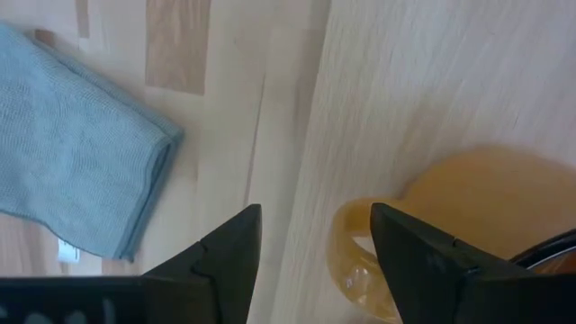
Is the spot at pixel (199, 199) out past 0.48 m from the camera? -> No.
Camera-wise, the spot at pixel (251, 66) or the spot at pixel (370, 85), which is closer? -> spot at pixel (370, 85)
From where this photo was taken, how far away is the spot at pixel (68, 203) (m)? -> 0.240
I need to know: is the spot at pixel (221, 166) over 0.13 m from the camera? -> Yes.
Determine whether the spot at pixel (188, 242) is located at a distance greater than 0.1 m from the camera. -> Yes.
For this image, determine the depth of the spot at pixel (211, 54). (Unit: m) -> 0.205
How much is the distance from the spot at pixel (199, 199) to the spot at pixel (221, 166) (m)? -> 0.037
